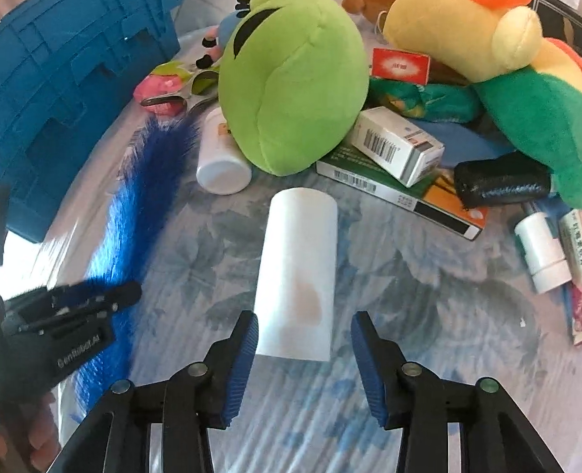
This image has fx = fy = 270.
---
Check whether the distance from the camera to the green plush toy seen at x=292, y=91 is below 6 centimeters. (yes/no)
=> No
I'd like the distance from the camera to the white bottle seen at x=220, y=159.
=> 17.9 centimeters
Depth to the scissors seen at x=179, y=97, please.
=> 26.5 centimeters
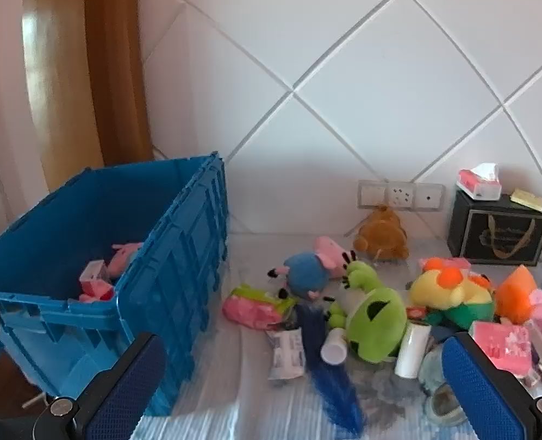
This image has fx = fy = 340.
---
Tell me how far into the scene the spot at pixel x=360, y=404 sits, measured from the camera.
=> 49.3 centimeters
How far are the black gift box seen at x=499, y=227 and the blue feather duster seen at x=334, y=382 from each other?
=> 60.0 centimeters
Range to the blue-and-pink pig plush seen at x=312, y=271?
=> 73.9 centimeters
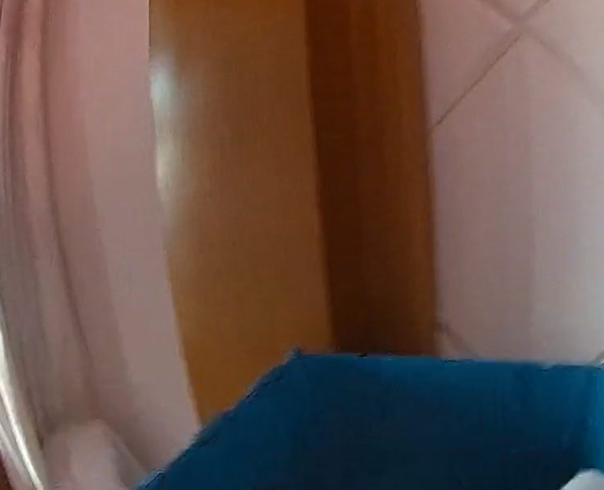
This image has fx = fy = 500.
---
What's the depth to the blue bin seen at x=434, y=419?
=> 55.5 centimeters
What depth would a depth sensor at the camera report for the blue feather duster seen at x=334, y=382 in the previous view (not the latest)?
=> 53.2 centimeters
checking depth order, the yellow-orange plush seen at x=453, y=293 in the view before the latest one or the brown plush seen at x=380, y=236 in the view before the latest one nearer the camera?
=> The yellow-orange plush
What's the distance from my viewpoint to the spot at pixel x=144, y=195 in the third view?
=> 108.2 centimeters
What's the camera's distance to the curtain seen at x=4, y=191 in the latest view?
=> 105.0 centimeters
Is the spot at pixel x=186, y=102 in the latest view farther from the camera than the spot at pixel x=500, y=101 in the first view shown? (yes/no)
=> Yes
